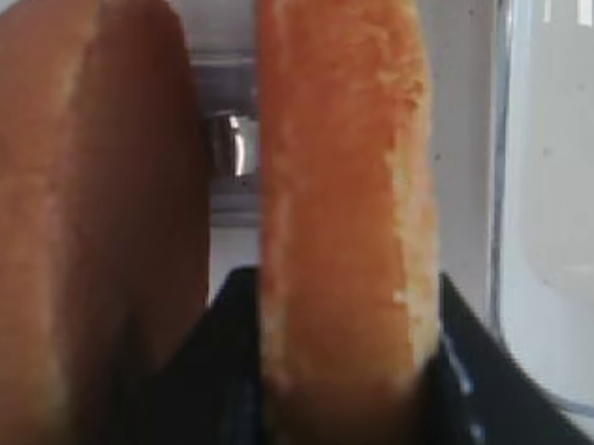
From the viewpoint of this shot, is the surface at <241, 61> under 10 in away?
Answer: Yes
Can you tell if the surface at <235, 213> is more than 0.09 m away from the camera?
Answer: Yes
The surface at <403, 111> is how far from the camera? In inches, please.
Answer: Approximately 3 in.
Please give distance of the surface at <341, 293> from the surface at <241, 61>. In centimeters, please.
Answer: ~10 cm
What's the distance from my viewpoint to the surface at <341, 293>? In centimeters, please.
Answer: Maybe 9 cm.
